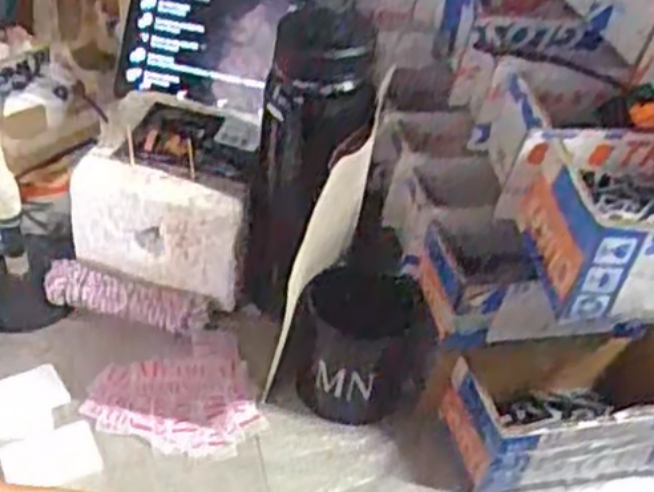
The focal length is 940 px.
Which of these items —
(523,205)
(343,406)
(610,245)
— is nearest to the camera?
(610,245)

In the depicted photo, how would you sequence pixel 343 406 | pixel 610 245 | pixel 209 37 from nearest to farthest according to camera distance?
pixel 610 245, pixel 343 406, pixel 209 37

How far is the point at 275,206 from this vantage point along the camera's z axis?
0.72 metres

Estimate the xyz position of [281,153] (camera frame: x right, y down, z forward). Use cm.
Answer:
(-3.4, -6.8, 69.8)

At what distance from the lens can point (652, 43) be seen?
62.6 centimetres

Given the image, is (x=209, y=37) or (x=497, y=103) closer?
(x=497, y=103)

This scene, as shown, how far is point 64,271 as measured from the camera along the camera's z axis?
76.1 centimetres

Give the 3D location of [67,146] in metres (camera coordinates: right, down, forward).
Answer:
(-0.262, -0.101, 0.935)

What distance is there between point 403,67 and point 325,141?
173mm

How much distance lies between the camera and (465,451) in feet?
2.25

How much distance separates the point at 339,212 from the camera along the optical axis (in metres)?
0.65

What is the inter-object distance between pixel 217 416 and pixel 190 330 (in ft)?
0.27

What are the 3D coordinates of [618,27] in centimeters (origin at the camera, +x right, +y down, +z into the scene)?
(19.1, -14.4, 66.6)

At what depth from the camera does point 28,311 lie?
78.0cm

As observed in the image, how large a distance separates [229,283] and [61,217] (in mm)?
194

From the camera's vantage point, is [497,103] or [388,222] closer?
[497,103]

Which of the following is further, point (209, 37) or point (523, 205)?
point (209, 37)

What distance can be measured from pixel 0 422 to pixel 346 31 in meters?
0.38

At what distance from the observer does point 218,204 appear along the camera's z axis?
2.385ft

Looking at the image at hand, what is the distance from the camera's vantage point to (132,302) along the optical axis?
771 millimetres

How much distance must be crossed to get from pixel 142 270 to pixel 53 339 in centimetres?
9.5

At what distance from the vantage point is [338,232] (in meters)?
0.68

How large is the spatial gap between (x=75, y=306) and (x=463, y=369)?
0.31 m
